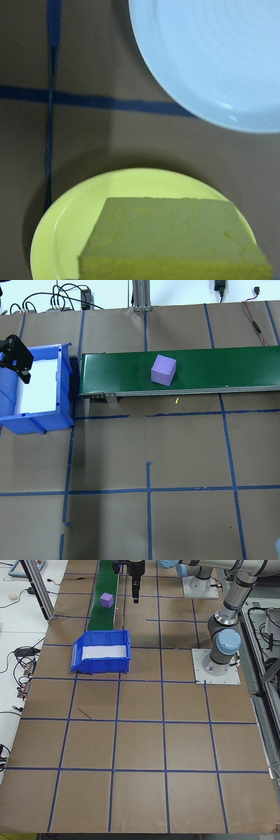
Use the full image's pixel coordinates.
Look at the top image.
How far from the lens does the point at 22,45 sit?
247 mm

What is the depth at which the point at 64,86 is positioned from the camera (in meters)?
0.256

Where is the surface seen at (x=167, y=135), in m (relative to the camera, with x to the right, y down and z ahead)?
(0.022, -0.004, 0.269)

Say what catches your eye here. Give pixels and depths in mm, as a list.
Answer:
- yellow plate (62,241): 293 mm
- yellow block (175,254): 115 mm

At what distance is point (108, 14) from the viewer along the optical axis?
0.239 meters

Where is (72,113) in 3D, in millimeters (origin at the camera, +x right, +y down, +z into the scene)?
(-53, -21, 264)

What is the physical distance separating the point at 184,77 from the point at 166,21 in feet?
0.139

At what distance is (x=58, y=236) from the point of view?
29.0 centimetres

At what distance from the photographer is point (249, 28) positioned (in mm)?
236

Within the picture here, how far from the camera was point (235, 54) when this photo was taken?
242mm

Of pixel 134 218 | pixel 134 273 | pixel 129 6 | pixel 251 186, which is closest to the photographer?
pixel 134 273

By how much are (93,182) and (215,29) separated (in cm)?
14.8

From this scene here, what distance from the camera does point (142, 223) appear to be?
0.439 ft

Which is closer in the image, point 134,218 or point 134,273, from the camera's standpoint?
point 134,273

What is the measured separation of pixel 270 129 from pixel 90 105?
0.445 feet

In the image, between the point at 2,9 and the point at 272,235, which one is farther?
the point at 272,235

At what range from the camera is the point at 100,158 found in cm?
27.7

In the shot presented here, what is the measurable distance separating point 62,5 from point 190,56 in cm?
9.8
